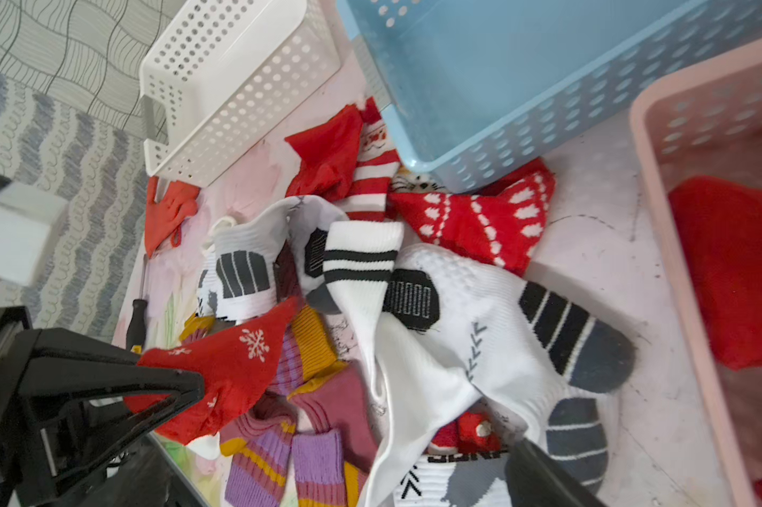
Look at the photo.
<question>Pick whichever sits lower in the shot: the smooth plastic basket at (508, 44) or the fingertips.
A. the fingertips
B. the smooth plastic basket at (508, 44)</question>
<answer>A</answer>
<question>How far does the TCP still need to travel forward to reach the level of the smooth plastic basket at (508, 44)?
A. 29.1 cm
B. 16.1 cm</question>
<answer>A</answer>
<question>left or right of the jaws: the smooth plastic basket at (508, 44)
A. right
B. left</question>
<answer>A</answer>
